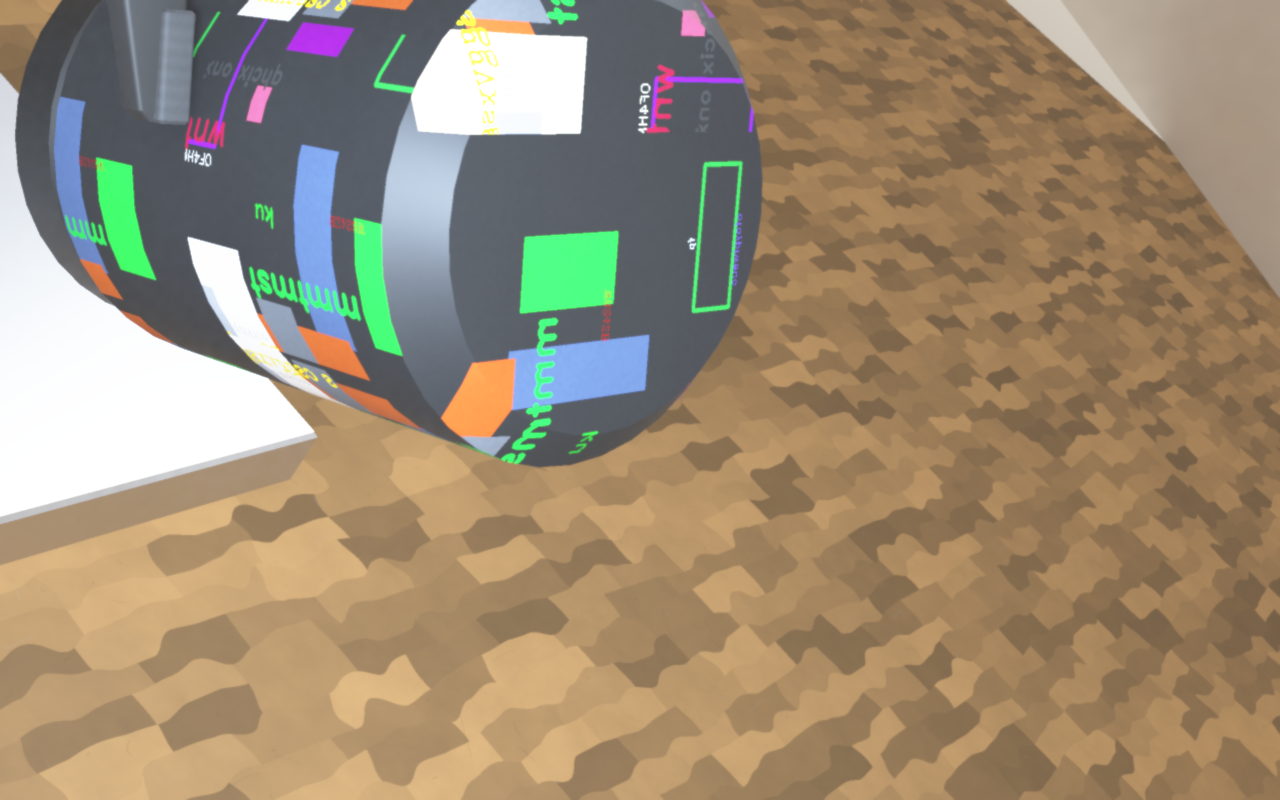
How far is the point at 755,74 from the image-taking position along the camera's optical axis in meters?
3.431

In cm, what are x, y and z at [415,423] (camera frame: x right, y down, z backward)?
(-3.1, 0.3, -25.9)

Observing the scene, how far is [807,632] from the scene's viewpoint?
2.137m

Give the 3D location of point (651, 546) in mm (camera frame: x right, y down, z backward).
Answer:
(13, 164, -2086)

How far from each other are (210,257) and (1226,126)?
4.687 meters

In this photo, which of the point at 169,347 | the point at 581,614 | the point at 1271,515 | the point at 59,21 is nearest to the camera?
the point at 59,21

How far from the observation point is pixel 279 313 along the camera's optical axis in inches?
10.17

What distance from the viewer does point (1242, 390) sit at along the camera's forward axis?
3677mm

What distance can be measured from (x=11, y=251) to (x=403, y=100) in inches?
22.22

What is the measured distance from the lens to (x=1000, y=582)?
98.30 inches

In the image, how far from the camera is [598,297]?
25.6cm

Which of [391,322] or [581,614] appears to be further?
[581,614]

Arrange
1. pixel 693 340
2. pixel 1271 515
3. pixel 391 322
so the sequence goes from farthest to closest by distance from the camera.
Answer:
pixel 1271 515 > pixel 693 340 > pixel 391 322

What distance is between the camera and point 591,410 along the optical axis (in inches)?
10.22

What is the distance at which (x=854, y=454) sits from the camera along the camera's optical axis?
2.532m

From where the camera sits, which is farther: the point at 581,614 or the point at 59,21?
the point at 581,614

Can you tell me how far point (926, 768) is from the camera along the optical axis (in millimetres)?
2070

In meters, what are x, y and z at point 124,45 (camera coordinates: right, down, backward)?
(-0.071, -0.049, -0.255)

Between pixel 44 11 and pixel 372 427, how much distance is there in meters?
0.687

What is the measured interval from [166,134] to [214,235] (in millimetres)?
18

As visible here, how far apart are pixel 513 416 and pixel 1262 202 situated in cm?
450.6

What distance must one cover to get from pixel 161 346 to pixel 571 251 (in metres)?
0.543
